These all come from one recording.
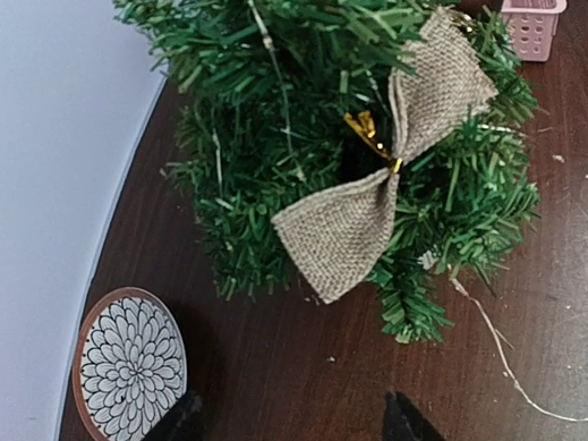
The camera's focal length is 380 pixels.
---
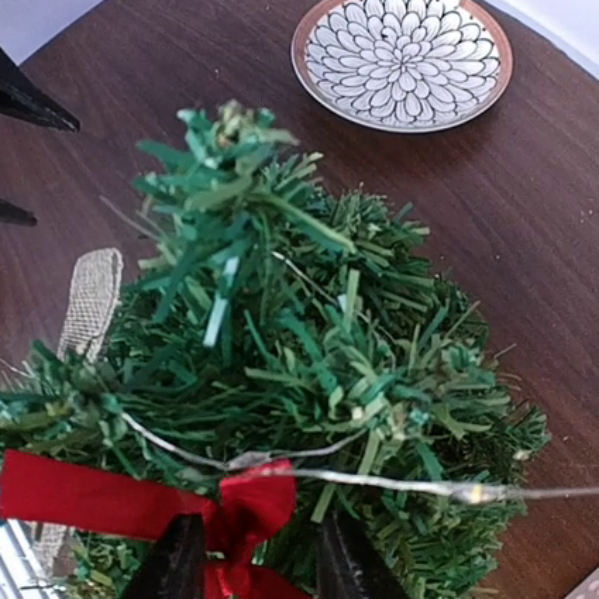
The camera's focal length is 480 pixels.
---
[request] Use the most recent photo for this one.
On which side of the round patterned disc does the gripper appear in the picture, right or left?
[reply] left
